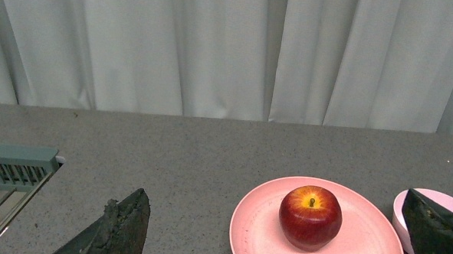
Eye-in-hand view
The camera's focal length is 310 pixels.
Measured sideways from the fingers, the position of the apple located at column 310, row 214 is 0.070 meters to the right.
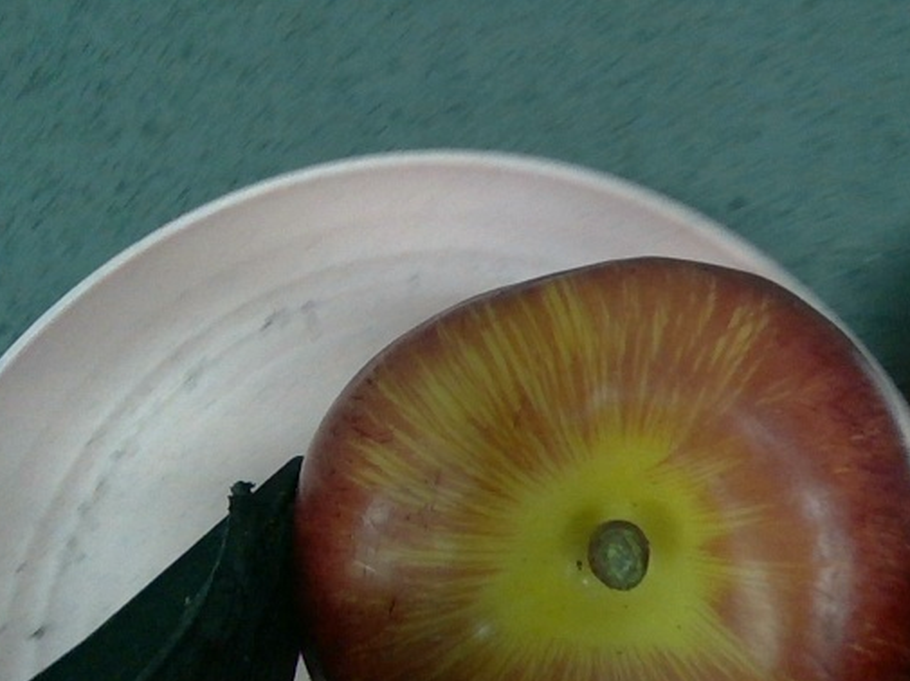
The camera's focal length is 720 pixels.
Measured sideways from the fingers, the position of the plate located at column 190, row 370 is 0.087 meters to the left.
